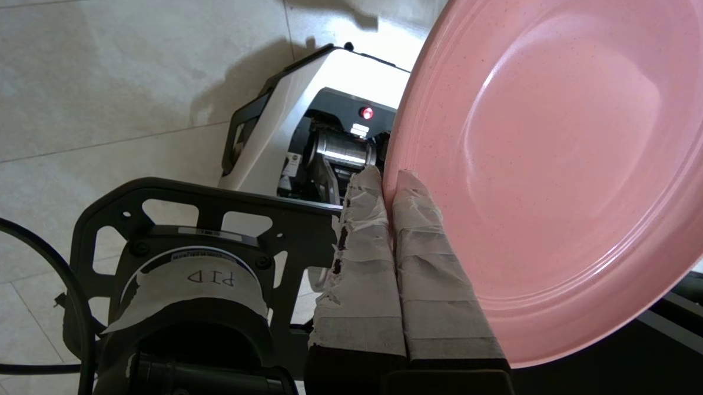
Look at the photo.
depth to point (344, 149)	96.0 cm
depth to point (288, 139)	89.1 cm
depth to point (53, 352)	122.9 cm
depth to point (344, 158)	97.0 cm
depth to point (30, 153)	96.4 cm
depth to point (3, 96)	90.3 cm
